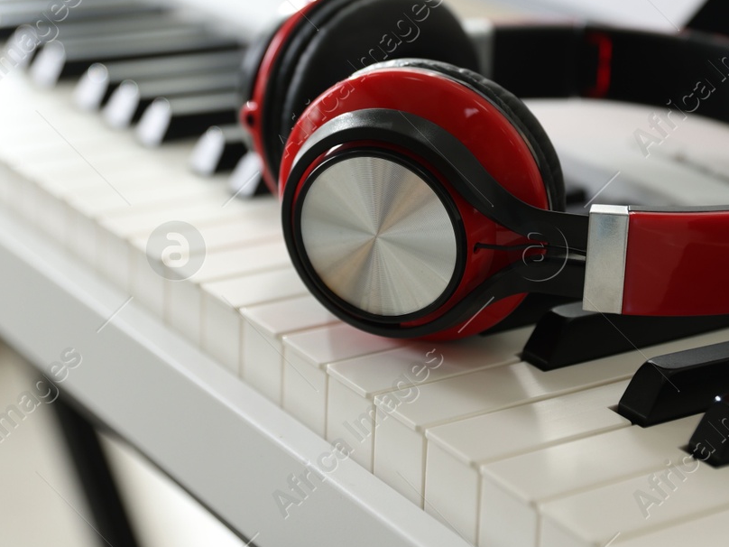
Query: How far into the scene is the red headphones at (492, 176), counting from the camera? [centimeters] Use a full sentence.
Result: The camera is separated from the red headphones at (492, 176) by 51.3 centimeters.
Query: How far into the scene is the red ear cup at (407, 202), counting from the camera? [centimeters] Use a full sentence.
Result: The camera is separated from the red ear cup at (407, 202) by 51.4 centimeters.
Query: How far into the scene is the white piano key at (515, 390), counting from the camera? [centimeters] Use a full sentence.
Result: The camera is separated from the white piano key at (515, 390) by 52.4 centimeters.
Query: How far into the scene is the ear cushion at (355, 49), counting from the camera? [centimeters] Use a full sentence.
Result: The camera is separated from the ear cushion at (355, 49) by 60.3 centimeters.
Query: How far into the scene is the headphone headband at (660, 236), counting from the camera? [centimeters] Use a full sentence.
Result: The camera is separated from the headphone headband at (660, 236) by 50.7 centimeters.
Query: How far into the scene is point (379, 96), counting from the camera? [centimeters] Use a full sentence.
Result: The camera is separated from point (379, 96) by 52.6 centimeters.
